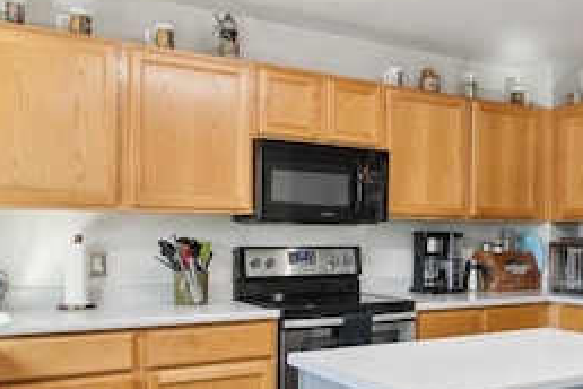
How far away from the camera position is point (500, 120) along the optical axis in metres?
4.29

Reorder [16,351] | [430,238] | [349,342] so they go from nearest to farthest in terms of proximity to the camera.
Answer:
1. [16,351]
2. [349,342]
3. [430,238]

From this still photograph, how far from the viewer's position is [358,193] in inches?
150

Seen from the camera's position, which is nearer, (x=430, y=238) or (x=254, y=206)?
(x=254, y=206)

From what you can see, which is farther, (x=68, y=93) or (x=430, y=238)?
(x=430, y=238)

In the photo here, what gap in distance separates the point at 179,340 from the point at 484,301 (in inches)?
68.8

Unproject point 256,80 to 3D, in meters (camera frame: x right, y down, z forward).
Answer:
(-0.15, -0.57, 3.61)

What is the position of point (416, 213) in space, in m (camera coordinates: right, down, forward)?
(0.77, 0.12, 4.02)

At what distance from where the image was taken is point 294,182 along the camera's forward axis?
3.65m

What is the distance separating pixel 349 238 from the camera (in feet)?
13.7

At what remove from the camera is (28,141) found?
3.18 metres

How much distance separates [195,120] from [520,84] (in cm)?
250

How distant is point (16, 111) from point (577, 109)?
3.16 metres

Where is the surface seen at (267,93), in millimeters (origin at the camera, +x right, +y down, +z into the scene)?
(-91, -507, 3632)

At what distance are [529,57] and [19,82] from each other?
3.08m

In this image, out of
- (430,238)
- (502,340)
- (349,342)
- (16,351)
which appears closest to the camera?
(502,340)

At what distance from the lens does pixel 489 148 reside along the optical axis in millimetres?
4232

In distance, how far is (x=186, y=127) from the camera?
347 centimetres

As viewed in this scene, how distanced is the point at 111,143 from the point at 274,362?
124 cm

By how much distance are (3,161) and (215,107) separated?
952 mm

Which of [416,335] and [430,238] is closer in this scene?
[416,335]

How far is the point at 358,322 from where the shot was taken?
3.37 m

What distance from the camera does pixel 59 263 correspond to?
349 cm
